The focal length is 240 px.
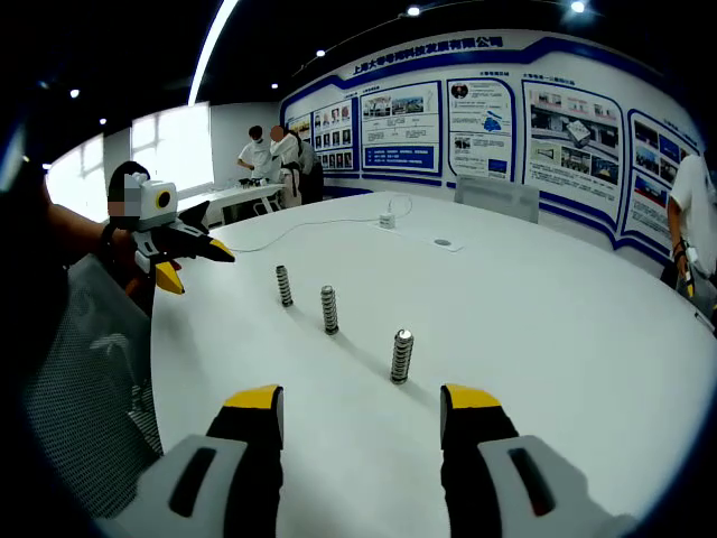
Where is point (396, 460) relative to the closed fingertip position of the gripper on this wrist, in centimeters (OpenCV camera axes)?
(2.1, 7.3, 0.9)

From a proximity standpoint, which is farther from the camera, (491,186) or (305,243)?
(491,186)

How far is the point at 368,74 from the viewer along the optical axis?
2227mm

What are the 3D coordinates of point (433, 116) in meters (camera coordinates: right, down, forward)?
(0.717, -1.643, 1.931)

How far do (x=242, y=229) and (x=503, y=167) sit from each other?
6.833ft

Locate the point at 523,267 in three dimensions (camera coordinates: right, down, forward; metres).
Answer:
(0.339, -0.020, 0.415)

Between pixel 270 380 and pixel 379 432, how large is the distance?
114mm

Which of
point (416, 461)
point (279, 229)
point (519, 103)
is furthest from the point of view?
point (519, 103)

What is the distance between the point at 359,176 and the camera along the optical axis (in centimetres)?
303.5

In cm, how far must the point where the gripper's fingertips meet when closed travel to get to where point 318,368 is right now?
11.1

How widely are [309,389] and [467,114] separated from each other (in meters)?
2.422

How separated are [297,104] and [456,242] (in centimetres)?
456.0

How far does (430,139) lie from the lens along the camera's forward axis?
6.824ft

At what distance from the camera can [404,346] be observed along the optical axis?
0.181 meters

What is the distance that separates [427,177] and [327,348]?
246.7 centimetres

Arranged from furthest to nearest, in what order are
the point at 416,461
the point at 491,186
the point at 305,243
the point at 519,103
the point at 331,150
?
the point at 331,150 → the point at 519,103 → the point at 491,186 → the point at 305,243 → the point at 416,461

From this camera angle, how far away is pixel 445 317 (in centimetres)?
28.8

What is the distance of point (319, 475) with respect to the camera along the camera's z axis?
12.3cm

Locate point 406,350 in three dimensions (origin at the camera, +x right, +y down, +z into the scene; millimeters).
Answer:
(35, 59, 183)

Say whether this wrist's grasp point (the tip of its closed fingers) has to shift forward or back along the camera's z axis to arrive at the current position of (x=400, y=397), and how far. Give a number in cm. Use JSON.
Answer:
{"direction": "forward", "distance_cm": 6.3}

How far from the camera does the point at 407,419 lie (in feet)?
0.548

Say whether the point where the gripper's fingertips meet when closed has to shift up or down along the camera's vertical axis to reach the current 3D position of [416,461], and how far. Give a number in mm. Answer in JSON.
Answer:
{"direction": "down", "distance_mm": 74}

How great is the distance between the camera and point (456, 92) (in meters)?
1.624

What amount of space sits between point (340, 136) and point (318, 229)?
3.044 metres

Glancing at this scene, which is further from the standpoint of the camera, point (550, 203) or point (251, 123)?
point (251, 123)

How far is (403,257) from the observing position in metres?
0.457

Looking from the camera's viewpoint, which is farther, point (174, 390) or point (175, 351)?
point (175, 351)
